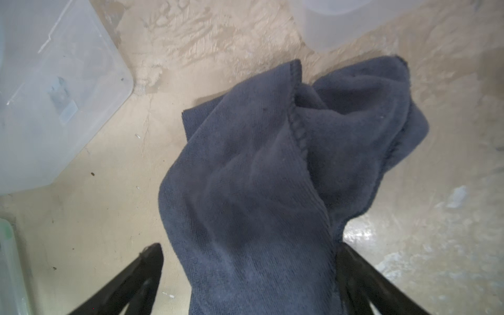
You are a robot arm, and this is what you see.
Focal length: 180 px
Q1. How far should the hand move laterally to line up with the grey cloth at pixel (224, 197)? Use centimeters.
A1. Left 1.7 cm.

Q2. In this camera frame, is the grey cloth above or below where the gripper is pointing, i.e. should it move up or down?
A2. Up.

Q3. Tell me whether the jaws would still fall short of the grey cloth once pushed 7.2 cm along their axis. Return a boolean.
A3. False

